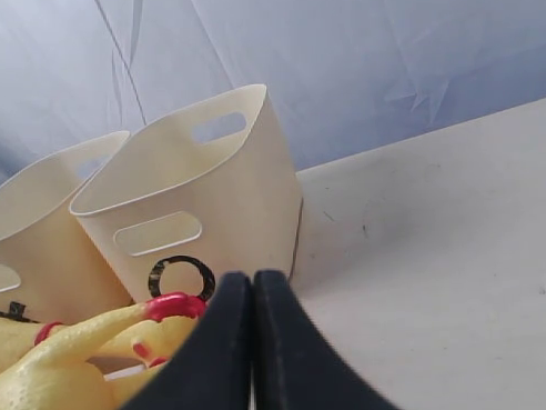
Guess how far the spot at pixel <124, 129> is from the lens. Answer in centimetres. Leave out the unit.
91.9
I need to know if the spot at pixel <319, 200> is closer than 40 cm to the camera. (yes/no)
No
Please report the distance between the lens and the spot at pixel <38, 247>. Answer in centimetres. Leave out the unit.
50.3
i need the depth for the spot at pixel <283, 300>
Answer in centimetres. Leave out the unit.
10.2
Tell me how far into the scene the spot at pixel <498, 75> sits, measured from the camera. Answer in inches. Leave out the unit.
30.8
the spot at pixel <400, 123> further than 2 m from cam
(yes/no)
No
